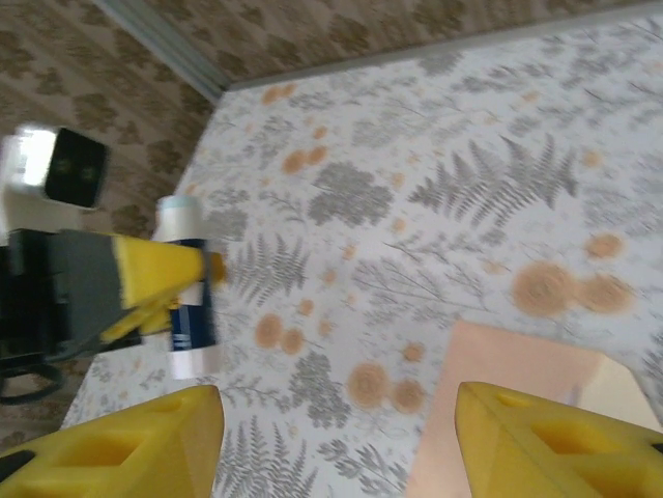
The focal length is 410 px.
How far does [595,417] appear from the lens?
0.234 feet

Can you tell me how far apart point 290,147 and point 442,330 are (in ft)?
1.171

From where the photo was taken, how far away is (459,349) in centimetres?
34.0

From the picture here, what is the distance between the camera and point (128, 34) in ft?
2.316

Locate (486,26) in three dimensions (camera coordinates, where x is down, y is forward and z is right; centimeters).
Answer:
(-26.6, 48.0, 18.2)

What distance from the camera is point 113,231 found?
73.3 centimetres

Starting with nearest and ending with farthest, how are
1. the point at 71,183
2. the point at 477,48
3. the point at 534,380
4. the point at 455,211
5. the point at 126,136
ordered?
the point at 71,183, the point at 534,380, the point at 455,211, the point at 477,48, the point at 126,136

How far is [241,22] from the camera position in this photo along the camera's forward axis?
0.645 m

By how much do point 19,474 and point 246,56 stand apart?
77.6cm

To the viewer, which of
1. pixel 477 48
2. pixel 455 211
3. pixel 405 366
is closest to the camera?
pixel 405 366

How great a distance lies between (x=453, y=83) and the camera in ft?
1.519

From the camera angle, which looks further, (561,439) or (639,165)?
(639,165)

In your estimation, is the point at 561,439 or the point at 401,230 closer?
the point at 561,439

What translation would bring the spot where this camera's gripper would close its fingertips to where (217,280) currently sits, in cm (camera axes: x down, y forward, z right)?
(-1.8, 13.2, -6.7)

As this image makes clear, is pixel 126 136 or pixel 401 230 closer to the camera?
pixel 401 230

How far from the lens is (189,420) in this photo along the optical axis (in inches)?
2.94

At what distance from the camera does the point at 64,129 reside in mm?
224

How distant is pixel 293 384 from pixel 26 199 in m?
0.290

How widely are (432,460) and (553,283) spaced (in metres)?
0.169

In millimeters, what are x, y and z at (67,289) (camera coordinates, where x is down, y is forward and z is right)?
(20, 196, -130)

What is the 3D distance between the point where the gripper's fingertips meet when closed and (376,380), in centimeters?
29.4

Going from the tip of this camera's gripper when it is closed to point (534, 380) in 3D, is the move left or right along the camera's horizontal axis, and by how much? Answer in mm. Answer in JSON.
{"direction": "right", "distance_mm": 147}

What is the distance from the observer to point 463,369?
331mm

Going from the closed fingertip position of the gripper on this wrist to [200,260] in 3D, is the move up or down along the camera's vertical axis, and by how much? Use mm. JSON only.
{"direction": "up", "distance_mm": 29}

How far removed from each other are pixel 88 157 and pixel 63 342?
0.364 feet

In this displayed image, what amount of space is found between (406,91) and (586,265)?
300 millimetres

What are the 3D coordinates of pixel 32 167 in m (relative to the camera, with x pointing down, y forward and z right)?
(-0.044, 0.218, -0.165)
